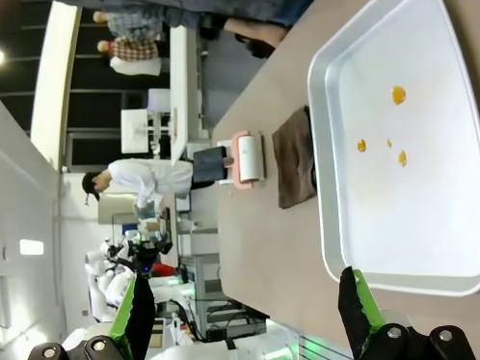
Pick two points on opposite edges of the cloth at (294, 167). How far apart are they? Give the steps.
Real size ≈ 16.4 cm
Edges: (290, 118), (298, 203)
Apparent size = √((298 - 290)² + (203 - 118)²) = 85 px
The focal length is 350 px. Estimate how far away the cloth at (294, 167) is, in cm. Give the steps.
Depth = focal length × real size / apparent size = 350 × 16.4 / 85 = 67.5 cm
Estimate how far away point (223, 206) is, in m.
1.179
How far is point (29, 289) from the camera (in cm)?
383.0
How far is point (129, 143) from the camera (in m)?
5.190
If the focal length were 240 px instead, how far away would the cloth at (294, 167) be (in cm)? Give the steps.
Depth = focal length × real size / apparent size = 240 × 16.4 / 85 = 46.3 cm
